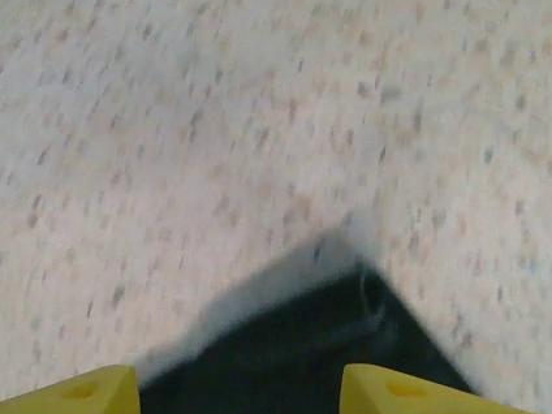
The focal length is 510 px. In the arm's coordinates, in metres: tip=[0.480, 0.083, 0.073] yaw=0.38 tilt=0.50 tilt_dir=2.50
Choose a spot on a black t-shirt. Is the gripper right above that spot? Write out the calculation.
Black t-shirt: at (307, 340)
Spot straight below the gripper: (291, 314)
Offset right in the picture: about 0.005 m
Offset up in the picture: about -0.007 m
Picture right, in the arm's axes = (cos(yaw), sin(yaw)) = (cos(0.38), sin(0.38)) = (0.929, 0.371)
Picture up, in the arm's axes = (-sin(yaw), cos(yaw)) = (-0.371, 0.929)
Move = offset right * picture right + offset up * picture up = 0.005 * (0.929, 0.371) + (-0.007) * (-0.371, 0.929) = (0.007, -0.005) m
Goal = tip + move = (0.480, 0.083) + (0.007, -0.005) = (0.487, 0.078) m
Distance to move = sqrt(0.007^2 + (-0.005)^2) = 0.009 m
Lined up (within 0.02 m)? 0.009 < 0.02, so yes
